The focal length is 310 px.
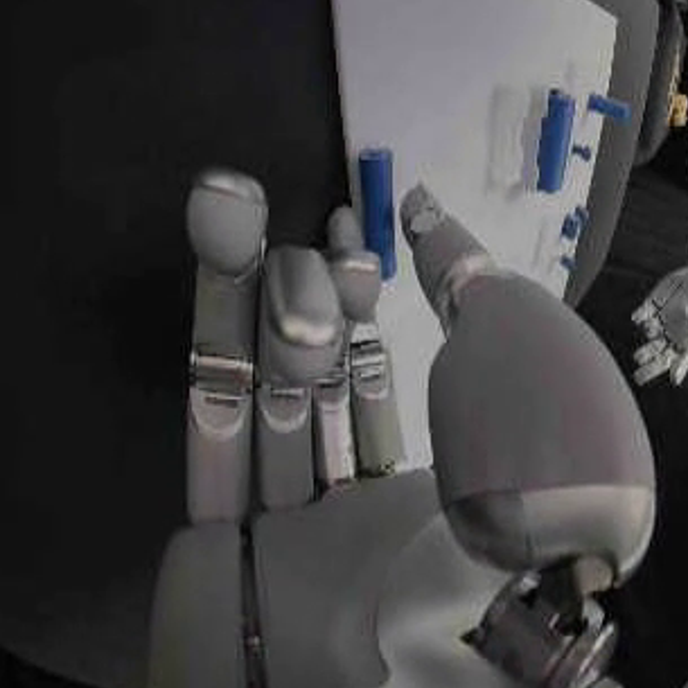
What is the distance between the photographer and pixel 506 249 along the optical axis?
239 millimetres

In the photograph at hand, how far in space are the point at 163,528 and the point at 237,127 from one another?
0.202 m

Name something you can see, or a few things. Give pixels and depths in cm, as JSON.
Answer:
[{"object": "short blue peg", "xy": [377, 183], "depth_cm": 12.4}]

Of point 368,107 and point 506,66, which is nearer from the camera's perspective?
point 368,107

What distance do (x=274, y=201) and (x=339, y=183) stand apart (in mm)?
33

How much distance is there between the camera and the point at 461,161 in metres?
0.163

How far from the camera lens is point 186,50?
82 millimetres

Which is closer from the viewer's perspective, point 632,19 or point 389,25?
point 389,25

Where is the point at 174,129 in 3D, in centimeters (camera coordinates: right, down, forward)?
(-6.7, -6.1, 9.4)

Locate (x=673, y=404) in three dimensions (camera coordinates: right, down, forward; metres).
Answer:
(1.105, 0.221, 0.628)

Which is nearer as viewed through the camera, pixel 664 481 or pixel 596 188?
pixel 596 188

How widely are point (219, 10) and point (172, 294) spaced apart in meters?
0.093

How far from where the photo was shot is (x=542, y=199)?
23.8 centimetres

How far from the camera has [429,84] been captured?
12.8 centimetres

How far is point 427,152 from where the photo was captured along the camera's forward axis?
14.8 cm

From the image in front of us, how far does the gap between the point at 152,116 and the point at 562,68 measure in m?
0.297

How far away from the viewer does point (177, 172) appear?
0.103 m

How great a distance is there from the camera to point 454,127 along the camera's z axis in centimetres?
14.8
